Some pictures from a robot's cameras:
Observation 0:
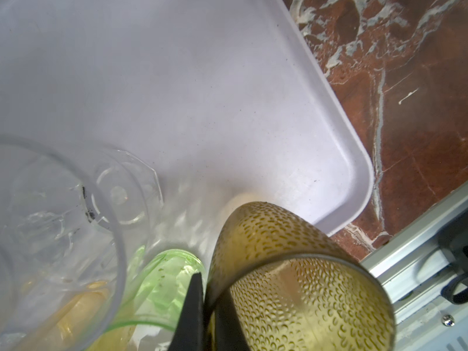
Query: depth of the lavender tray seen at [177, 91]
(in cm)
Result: 14.4 cm.
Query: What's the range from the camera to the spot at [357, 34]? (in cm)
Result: 15.5 cm.
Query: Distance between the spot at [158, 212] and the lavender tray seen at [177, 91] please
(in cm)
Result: 9.0 cm.
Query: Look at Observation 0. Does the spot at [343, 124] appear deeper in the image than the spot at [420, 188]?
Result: No.
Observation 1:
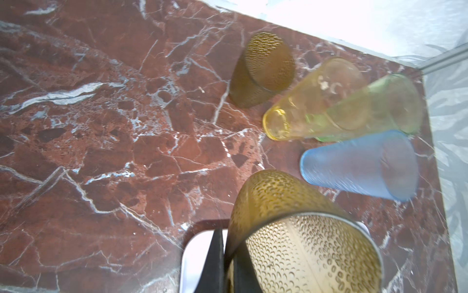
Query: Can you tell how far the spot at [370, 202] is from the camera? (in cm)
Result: 38.1 cm.
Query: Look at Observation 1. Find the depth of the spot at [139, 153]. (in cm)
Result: 23.5 cm.
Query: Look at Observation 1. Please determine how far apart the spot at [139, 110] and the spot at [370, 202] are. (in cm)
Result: 50.6 cm.
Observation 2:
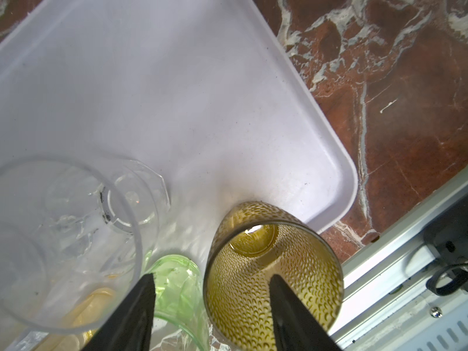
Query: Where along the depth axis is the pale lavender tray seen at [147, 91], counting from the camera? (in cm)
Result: 16.1 cm.
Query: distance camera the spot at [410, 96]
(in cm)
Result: 18.3 cm.
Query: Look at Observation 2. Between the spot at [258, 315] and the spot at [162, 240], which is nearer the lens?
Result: The spot at [258, 315].
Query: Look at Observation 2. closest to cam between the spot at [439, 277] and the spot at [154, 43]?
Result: The spot at [154, 43].
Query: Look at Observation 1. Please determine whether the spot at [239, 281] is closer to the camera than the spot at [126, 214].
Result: Yes.
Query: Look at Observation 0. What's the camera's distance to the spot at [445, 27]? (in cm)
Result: 16.1 cm.
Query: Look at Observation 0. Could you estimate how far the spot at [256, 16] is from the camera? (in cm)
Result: 14.3 cm.
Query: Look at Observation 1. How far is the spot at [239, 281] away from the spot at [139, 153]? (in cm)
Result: 22.5 cm.
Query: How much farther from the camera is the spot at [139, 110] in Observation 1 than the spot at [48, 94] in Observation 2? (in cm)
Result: 8.8 cm.
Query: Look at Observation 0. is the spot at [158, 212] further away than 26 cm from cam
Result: No.
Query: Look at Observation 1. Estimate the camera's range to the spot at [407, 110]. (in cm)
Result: 24.2 cm.
